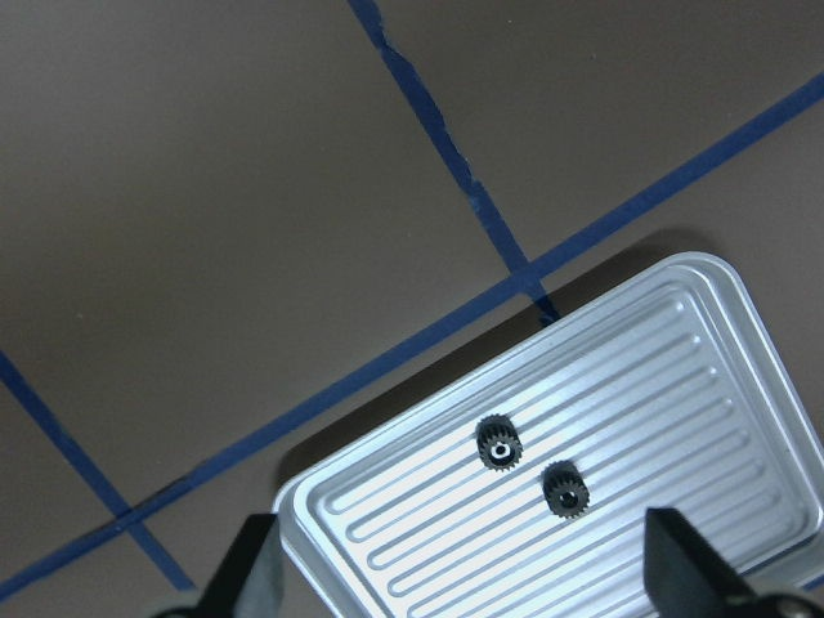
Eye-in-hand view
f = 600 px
As far as I can tell, the ribbed metal tray is thirty centimetres from the camera.
As far as I can tell, the bearing gear near [498, 444] is twenty-nine centimetres from the camera.
The real width of the bearing gear near [498, 444] is roughly two centimetres.
